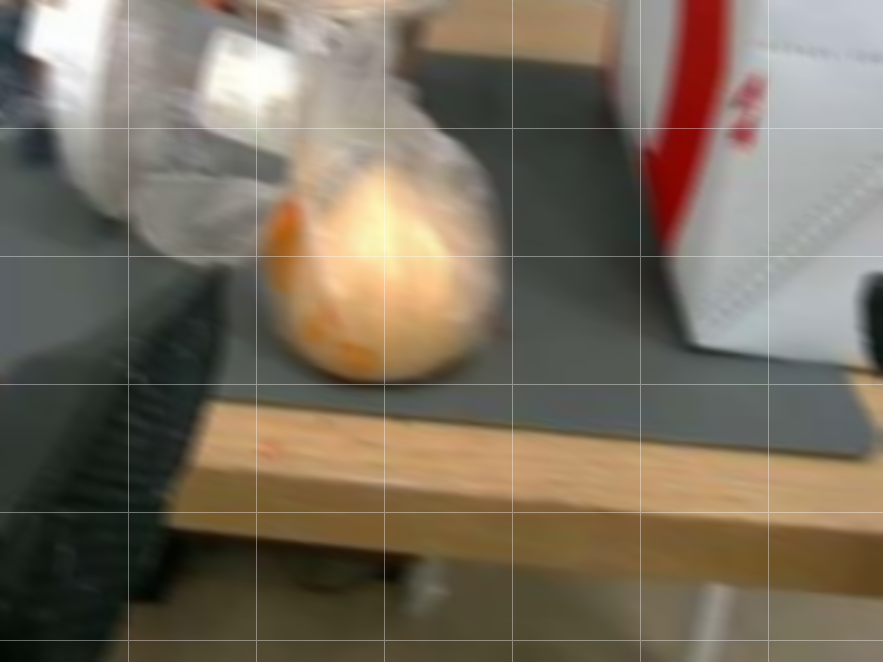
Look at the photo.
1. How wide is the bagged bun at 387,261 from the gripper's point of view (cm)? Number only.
7.9
